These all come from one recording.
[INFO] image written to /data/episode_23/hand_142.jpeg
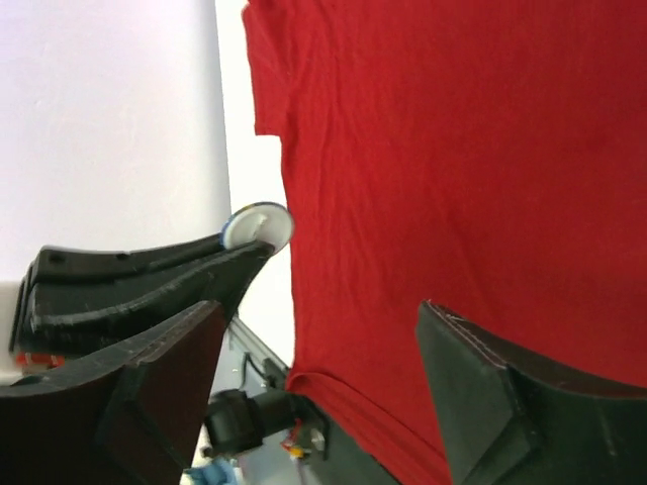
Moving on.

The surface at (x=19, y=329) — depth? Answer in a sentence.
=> Along the camera's viewing axis, the surface at (x=19, y=329) is 18.5 centimeters out.
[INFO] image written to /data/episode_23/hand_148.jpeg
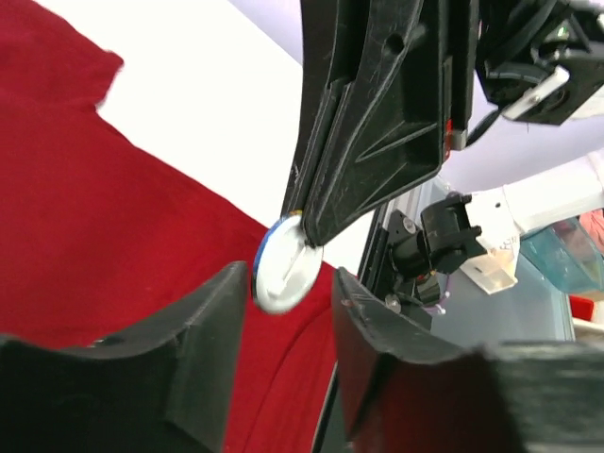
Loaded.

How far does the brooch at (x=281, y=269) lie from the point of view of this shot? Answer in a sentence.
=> The brooch at (x=281, y=269) appears at a camera distance of 14.1 centimeters.
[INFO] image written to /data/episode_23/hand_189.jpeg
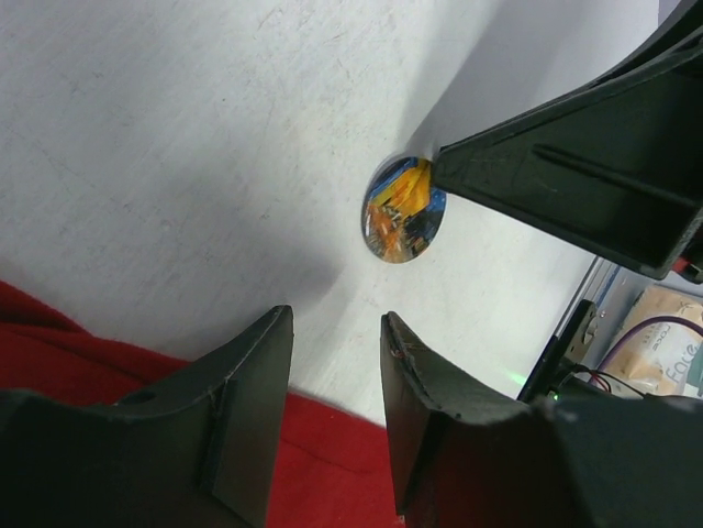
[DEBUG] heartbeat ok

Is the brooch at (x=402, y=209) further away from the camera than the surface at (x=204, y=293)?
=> Yes.
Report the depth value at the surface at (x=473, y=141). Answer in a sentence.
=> In this image, the depth of the surface at (x=473, y=141) is roughly 15.3 centimeters.
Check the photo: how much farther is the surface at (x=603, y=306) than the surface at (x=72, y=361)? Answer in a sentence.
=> Compared with the surface at (x=72, y=361), the surface at (x=603, y=306) is farther from the lens by 34.9 centimeters.
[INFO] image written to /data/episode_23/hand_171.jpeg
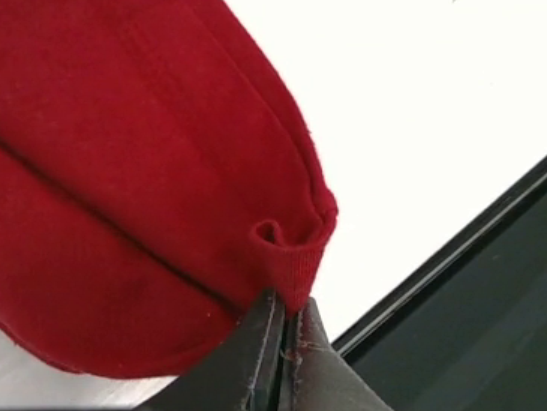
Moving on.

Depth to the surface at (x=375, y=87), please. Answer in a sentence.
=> From the viewpoint of this photo, the surface at (x=375, y=87) is 28.6 centimeters away.
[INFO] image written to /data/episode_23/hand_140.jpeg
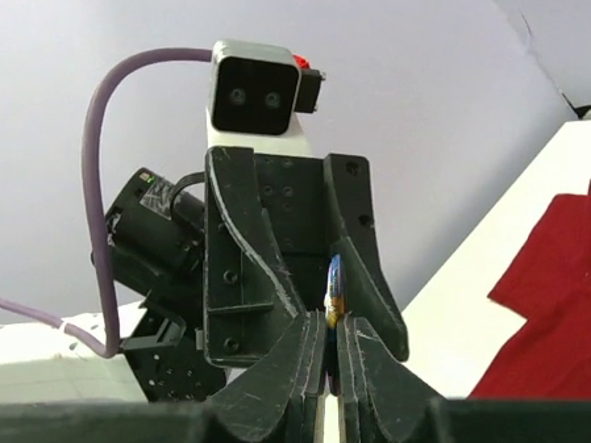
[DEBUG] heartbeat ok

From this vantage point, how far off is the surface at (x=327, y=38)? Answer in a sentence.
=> The camera is separated from the surface at (x=327, y=38) by 76.5 centimeters.
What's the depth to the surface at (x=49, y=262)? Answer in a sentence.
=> From the lens, the surface at (x=49, y=262) is about 72.5 centimeters away.
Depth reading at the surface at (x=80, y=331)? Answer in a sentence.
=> The camera is separated from the surface at (x=80, y=331) by 38.3 centimeters.
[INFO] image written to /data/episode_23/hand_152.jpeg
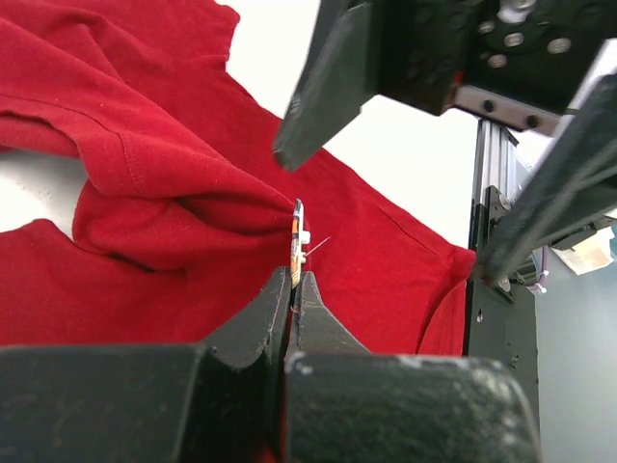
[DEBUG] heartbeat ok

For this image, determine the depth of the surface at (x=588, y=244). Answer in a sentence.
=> In camera coordinates, the surface at (x=588, y=244) has a depth of 64.1 centimeters.
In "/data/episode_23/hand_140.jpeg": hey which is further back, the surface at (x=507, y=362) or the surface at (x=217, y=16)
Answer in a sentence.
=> Of the surface at (x=507, y=362) and the surface at (x=217, y=16), the one with the larger depth is the surface at (x=217, y=16).
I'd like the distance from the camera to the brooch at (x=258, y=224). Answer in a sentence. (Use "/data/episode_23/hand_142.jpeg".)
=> The camera sees the brooch at (x=258, y=224) at a depth of 22.3 centimeters.
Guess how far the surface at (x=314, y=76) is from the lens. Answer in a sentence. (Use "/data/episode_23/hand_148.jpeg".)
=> The depth at the surface at (x=314, y=76) is 15.9 centimeters.
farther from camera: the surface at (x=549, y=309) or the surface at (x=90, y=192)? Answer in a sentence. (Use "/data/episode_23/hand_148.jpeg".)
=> Of the pair the surface at (x=549, y=309) and the surface at (x=90, y=192), the one farther out is the surface at (x=549, y=309).
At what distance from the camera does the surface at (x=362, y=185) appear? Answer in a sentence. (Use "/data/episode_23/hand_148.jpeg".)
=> In camera coordinates, the surface at (x=362, y=185) has a depth of 15.2 centimeters.
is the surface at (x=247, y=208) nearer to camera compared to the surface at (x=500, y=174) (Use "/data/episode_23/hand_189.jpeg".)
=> Yes.
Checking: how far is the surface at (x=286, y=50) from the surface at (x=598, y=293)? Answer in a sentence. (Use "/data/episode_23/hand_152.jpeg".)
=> A string stretched from the surface at (x=286, y=50) to the surface at (x=598, y=293) would measure 72.7 centimeters.
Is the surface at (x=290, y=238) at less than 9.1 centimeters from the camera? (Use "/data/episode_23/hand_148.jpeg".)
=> No.
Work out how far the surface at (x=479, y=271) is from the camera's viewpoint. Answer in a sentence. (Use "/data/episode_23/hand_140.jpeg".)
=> The range from the camera to the surface at (x=479, y=271) is 71.4 centimeters.
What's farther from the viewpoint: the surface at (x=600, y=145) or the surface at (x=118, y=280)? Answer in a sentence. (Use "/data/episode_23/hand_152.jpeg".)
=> Of the surface at (x=600, y=145) and the surface at (x=118, y=280), the more distant from the viewpoint is the surface at (x=118, y=280).
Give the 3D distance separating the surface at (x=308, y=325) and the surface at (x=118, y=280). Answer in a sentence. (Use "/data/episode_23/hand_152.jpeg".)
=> In the real scene, the surface at (x=308, y=325) and the surface at (x=118, y=280) are separated by 20.8 centimeters, point to point.
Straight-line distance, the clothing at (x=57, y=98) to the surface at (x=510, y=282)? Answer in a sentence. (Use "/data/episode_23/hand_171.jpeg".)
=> The direct distance between the clothing at (x=57, y=98) and the surface at (x=510, y=282) works out to 25.2 centimeters.
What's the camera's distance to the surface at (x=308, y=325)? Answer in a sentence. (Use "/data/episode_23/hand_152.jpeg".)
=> In camera coordinates, the surface at (x=308, y=325) has a depth of 8.9 centimeters.
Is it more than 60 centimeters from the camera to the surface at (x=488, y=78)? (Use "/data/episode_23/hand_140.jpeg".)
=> Yes.
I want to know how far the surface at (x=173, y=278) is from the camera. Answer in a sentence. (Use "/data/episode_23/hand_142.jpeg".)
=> The range from the camera to the surface at (x=173, y=278) is 21.2 centimeters.
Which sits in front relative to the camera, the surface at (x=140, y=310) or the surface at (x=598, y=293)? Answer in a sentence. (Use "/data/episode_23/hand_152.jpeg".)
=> Of the surface at (x=140, y=310) and the surface at (x=598, y=293), nearest the camera position is the surface at (x=140, y=310).
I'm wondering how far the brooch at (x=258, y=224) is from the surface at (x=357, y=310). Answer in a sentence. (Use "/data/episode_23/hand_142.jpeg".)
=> The estimated distance from the brooch at (x=258, y=224) to the surface at (x=357, y=310) is 24.4 centimeters.
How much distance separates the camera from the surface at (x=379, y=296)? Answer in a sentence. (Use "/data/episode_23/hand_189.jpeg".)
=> Looking through the camera, the surface at (x=379, y=296) is about 18.5 centimeters away.
